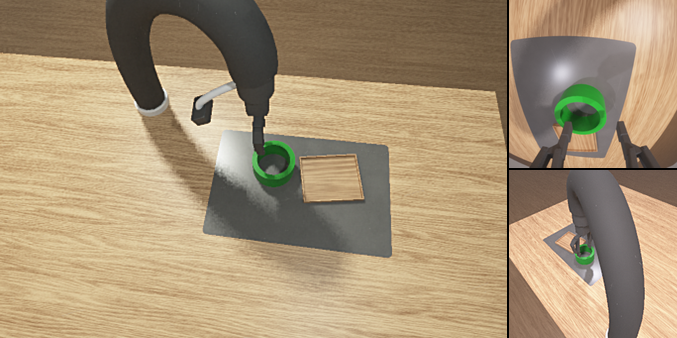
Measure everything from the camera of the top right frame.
**Question:** Which is the more distant of point column 636, row 1 and the tray at column 579, row 141?
Options: the tray at column 579, row 141 | point column 636, row 1
**Answer:** the tray at column 579, row 141

**Question:** How far back from the lens is point column 518, row 88?
Options: 12.8 centimetres | 21.4 centimetres
**Answer:** 21.4 centimetres

**Question:** Where along the depth axis is point column 664, row 87, counting from the camera?
Options: 133.3 centimetres | 38.2 centimetres | 20.4 centimetres | 71.4 centimetres
**Answer:** 20.4 centimetres

**Question:** Does point column 674, row 127 appear deeper in the image than point column 655, row 22?
Options: No | Yes
**Answer:** Yes

**Question:** please estimate depth for point column 605, row 158
Options: 64.8 centimetres | 17.6 centimetres | 33.7 centimetres
**Answer:** 33.7 centimetres

**Question:** What's the camera's distance to point column 622, row 78?
Options: 7.2 centimetres | 11.9 centimetres | 19.8 centimetres | 33.0 centimetres
**Answer:** 19.8 centimetres

**Question:** Not the pixel distance, the real one: how far is the tray at column 579, row 141 from point column 636, row 1?
Options: 38.3 centimetres | 9.4 centimetres | 19.0 centimetres
**Answer:** 38.3 centimetres

